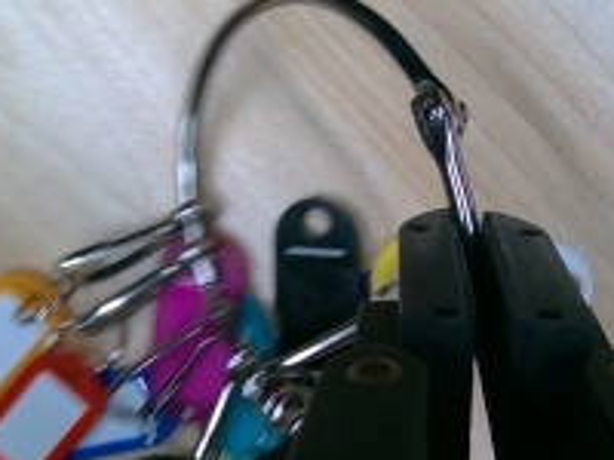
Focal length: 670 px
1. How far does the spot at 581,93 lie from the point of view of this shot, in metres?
0.150
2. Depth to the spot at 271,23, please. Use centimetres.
15.8
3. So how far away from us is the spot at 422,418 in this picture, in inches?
2.5
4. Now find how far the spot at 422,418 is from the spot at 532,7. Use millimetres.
116
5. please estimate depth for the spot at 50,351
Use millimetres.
175
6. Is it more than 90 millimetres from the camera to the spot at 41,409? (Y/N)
Y
